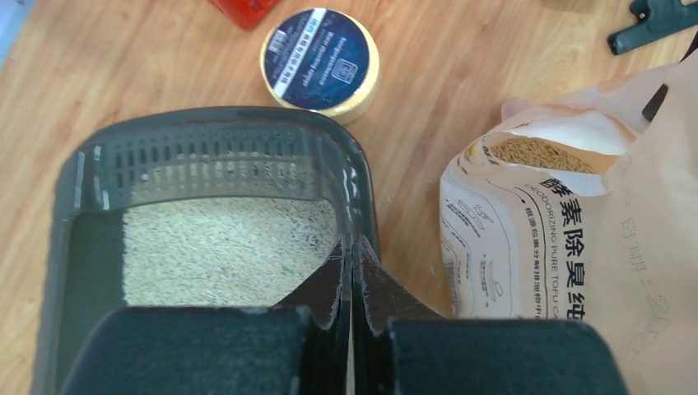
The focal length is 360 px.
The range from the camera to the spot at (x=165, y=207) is 34 cm.
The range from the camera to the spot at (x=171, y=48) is 37 cm.
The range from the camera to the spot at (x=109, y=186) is 28 cm.
